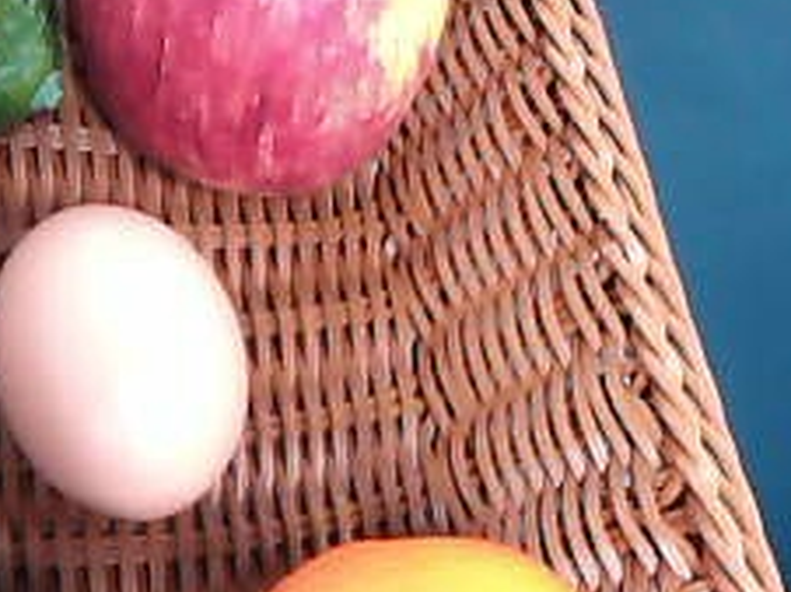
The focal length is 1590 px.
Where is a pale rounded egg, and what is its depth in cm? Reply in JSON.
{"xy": [117, 345], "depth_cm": 26.7}
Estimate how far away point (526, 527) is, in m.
0.306
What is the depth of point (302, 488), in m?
0.313
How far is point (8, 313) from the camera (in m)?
0.273
